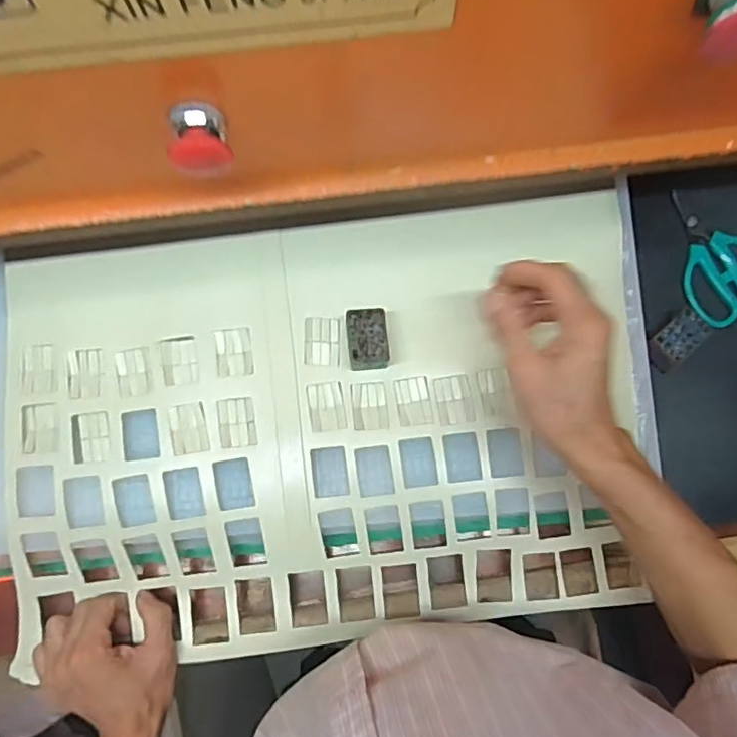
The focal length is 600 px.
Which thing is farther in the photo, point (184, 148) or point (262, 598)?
point (262, 598)

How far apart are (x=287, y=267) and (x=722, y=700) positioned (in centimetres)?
46.6

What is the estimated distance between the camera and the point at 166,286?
565 mm

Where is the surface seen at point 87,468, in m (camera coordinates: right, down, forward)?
(-0.237, 0.089, 0.524)

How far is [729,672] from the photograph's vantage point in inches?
13.22

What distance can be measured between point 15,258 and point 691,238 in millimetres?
632

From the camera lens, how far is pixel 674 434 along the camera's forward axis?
0.57 meters

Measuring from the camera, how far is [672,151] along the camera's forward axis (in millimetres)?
490

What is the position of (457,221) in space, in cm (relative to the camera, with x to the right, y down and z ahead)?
(9.7, -14.8, 65.3)

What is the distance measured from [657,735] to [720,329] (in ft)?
1.48

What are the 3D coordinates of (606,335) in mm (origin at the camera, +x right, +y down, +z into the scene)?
(159, -20, 396)

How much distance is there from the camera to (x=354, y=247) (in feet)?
1.98

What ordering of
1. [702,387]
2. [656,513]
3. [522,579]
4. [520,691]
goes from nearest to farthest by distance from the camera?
[520,691] → [656,513] → [522,579] → [702,387]

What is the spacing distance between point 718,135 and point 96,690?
26.40 inches

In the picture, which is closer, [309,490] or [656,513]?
[656,513]

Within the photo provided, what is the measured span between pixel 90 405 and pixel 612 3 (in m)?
0.53

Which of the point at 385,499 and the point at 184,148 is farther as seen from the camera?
the point at 385,499

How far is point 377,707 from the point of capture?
0.32m

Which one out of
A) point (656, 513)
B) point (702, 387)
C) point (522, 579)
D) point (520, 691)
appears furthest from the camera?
point (702, 387)

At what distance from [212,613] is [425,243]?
0.42 m

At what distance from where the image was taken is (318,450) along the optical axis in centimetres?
51.9

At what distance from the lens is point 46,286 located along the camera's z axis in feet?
1.85

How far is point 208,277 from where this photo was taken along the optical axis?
568mm
